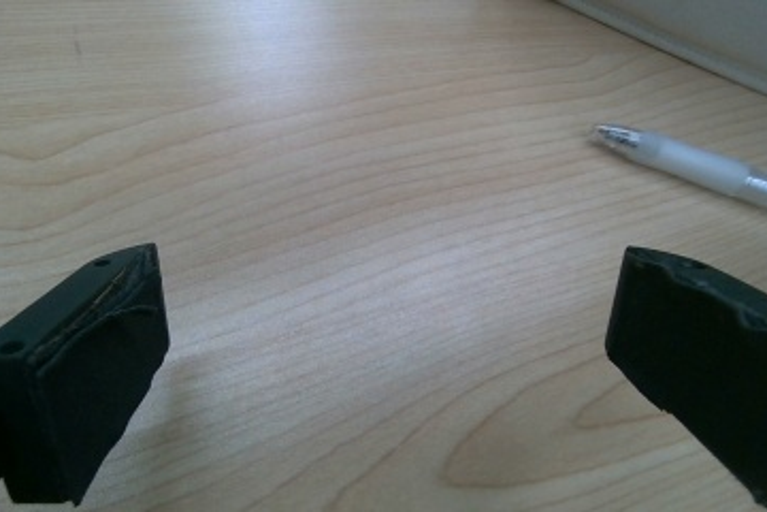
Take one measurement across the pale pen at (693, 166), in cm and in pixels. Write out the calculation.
Actual size: about 1.2 cm
Opposite edges: (688, 180), (700, 148)
Size in pixels = sqrt((700 - 688)^2 + (180 - 148)^2) = 34 px
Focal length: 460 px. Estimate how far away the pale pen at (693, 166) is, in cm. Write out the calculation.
Depth = focal length * actual size / size in pixels = 460 * 1.2 / 34 = 16.2 cm
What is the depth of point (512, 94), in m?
0.182
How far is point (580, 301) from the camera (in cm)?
13.9
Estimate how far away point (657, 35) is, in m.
0.209
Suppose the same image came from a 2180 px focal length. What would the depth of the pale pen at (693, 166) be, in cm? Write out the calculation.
Depth = focal length * actual size / size in pixels = 2180 * 1.2 / 34 = 76.9 cm
